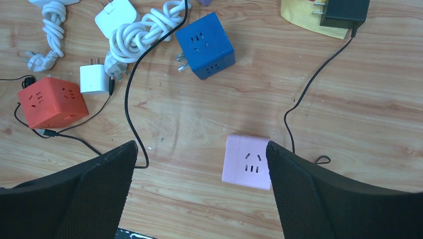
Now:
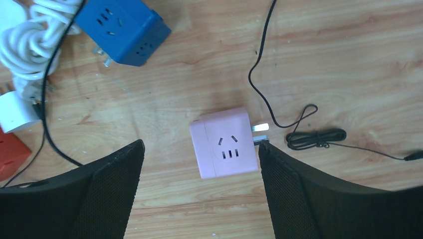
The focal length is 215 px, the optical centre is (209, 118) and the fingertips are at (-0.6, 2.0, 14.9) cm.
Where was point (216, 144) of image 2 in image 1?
[243, 157]
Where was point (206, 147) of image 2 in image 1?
[235, 156]
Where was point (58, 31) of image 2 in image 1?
[155, 35]
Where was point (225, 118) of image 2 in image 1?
[257, 139]
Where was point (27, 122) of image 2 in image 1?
[99, 90]
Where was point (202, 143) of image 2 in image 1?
[233, 151]
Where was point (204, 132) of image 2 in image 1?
[237, 144]
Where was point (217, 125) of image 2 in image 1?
[249, 142]
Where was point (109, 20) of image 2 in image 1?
[199, 41]
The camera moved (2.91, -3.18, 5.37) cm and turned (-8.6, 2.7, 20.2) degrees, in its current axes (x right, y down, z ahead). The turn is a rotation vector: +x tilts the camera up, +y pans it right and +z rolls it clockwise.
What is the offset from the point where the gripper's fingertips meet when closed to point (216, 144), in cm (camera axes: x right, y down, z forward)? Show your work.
Match in image 1: (243, 157)
Lens distortion: small
With the camera's turn undone = (243, 157) rotated by (8.6, -2.7, -20.2) degrees = (238, 113)
Parallax in y = 113 − 144 = -31 px
Pixels from centre = 113 − 118 = -5 px
Depth = (focal length × move down − pixels from centre × move ahead) / parallax = (215 × (-3.18) − (-5) × 5.37) / (-31) = (-683.7 − (-26.85)) / (-31) = -656.85 / (-31) = 21.2 cm
Right of the camera = (x − centre x) × depth / focal length = (216 − 209) × 21.2 / 215 = 0.7 cm
Down from the camera = (y − centre y) × depth / focal length = (144 − 118) × 21.2 / 215 = 2.6 cm
Offset = (right, down, depth) − fingertips = (0.7, 2.6, 21.2) − (-0.6, 2.0, 14.9) = (1.3, 0.6, 6.3) cm
Is that point where the fingertips would close? no
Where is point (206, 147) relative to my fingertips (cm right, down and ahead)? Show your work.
Match in image 1: (235, 156)
Lens distortion: small
With the camera's turn undone = (235, 156) rotated by (8.6, -2.7, -20.2) degrees = (230, 115)
Parallax in y = 115 − 147 = -32 px
Pixels from centre = 115 − 118 = -3 px
Depth = (focal length × move down − pixels from centre × move ahead) / parallax = (215 × (-3.18) − (-3) × 5.37) / (-32) = (-683.7 − (-16.11)) / (-32) = -667.59 / (-32) = 20.9 cm
Right of the camera = (x − centre x) × depth / focal length = (206 − 209) × 20.9 / 215 = -0.3 cm
Down from the camera = (y − centre y) × depth / focal length = (147 − 118) × 20.9 / 215 = 2.8 cm
Offset = (right, down, depth) − fingertips = (-0.3, 2.8, 20.9) − (-0.6, 2.0, 14.9) = (0.3, 0.8, 6.0) cm
Is that point where the fingertips would close? no
